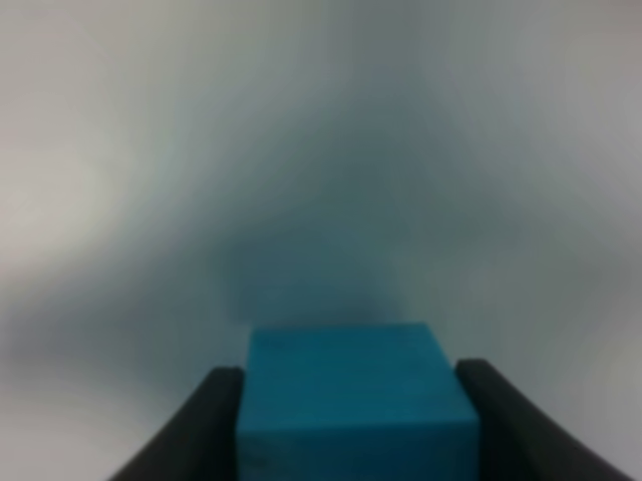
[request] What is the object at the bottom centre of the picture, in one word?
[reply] Block
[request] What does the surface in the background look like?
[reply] It is a plain, pale greyish surface, blurry and with a soft shadow across it.
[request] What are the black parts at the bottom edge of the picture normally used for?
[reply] They look like gripper fingers, which are used for grasping and holding objects.
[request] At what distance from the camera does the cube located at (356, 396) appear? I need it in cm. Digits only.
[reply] 11.1
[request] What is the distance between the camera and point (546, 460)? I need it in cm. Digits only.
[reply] 9.7
